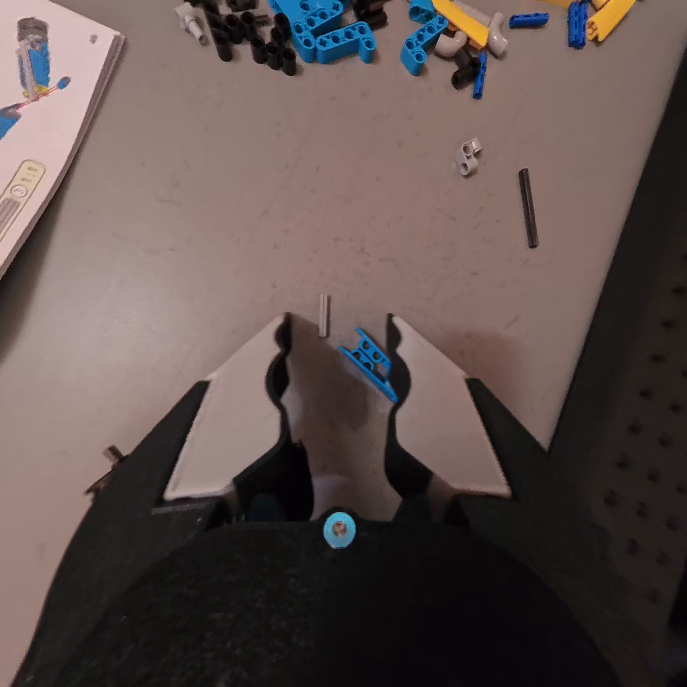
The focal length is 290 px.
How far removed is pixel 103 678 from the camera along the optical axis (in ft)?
0.12

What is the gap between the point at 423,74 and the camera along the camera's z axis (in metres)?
0.17

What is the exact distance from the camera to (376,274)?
163 mm

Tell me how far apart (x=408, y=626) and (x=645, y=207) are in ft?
0.85

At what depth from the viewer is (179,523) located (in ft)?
0.18

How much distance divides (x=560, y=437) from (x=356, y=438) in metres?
0.12

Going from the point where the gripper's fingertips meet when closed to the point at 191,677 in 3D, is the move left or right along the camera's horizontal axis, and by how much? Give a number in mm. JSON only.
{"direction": "left", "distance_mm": 20}

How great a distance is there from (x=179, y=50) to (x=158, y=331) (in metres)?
0.14

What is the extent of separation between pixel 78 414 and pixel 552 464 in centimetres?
25.6

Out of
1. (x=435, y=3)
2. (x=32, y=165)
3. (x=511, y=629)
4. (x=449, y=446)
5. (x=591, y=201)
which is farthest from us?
(x=591, y=201)

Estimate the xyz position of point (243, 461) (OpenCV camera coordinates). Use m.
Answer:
(-0.023, 0.028, 0.067)

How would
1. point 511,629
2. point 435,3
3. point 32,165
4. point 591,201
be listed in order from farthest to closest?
point 591,201
point 435,3
point 32,165
point 511,629

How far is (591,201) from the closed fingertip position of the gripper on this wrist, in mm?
180

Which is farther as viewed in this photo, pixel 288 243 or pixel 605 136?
pixel 605 136

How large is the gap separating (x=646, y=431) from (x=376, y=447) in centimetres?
15.6

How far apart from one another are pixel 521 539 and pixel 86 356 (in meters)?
0.18

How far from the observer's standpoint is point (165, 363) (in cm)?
14.6

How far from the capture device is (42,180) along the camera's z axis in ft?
0.44

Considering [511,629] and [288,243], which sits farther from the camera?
[288,243]

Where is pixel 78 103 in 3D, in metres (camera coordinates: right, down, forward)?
(-0.126, -0.114, 0.137)

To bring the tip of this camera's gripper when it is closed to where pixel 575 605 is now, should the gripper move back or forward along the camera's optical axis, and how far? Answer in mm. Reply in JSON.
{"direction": "back", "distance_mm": 107}

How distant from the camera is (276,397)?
90 millimetres

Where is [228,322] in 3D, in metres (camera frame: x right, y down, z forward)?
(-0.060, -0.011, 0.151)

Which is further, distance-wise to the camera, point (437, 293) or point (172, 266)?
point (437, 293)

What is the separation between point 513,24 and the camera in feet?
0.57

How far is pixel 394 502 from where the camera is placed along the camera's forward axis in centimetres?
16.3

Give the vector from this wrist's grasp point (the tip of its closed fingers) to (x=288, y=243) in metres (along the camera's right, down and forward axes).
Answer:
(-0.030, -0.040, 0.003)
